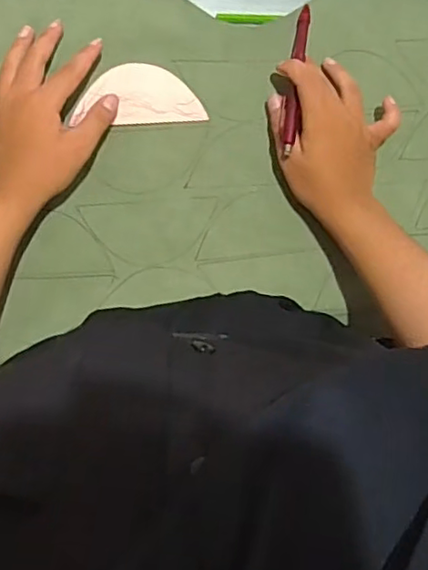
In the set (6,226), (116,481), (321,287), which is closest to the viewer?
(116,481)

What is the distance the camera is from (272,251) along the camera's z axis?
513 millimetres

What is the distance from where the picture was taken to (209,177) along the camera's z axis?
50.9cm

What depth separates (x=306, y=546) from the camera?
19.0cm

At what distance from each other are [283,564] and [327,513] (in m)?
0.02

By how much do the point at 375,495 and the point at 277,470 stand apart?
3.2 cm

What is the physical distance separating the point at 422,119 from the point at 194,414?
1.311ft

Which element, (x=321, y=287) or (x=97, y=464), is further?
(x=321, y=287)

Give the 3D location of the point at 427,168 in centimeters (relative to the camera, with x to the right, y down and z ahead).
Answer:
(19.4, -10.6, 53.1)

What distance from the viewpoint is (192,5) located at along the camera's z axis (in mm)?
491

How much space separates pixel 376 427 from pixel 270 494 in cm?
5.0

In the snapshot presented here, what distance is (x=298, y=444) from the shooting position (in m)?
0.22

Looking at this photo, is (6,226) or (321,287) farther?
(321,287)

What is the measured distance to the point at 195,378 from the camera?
0.26 metres

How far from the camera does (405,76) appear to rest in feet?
1.69

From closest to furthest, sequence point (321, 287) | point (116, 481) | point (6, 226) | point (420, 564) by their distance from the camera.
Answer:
1. point (420, 564)
2. point (116, 481)
3. point (6, 226)
4. point (321, 287)

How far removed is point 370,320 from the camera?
1.652ft

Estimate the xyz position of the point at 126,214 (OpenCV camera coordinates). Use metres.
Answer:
(-0.074, -0.061, 0.505)

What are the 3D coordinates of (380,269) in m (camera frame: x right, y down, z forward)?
(0.120, -0.013, 0.432)

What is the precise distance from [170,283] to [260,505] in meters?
0.31

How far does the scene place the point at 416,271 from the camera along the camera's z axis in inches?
16.75

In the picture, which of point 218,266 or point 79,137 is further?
point 218,266

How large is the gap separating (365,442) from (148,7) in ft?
1.35
